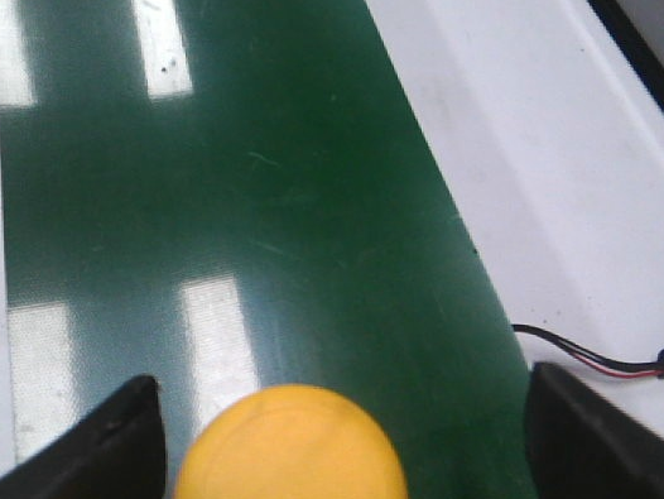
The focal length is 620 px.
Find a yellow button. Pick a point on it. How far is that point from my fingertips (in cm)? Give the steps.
Where the fingertips would meet: at (355, 417), depth ~ 11.7 cm
Yellow button: at (290, 479), depth ~ 10.7 cm
Forward = object depth - fingertip depth = 10.7 - 11.7 = -1.0 cm
Right of the fingertips ~ -1.1 cm
Down from the fingertips ~ 0.8 cm
Total distance = sqrt(forward**2 + right**2 + down**2) = sqrt((-1.0)**2 + (-1.1)**2 + 0.8**2) = 1.7 cm
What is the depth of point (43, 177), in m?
0.207
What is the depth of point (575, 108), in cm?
34.9
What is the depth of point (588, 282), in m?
0.293
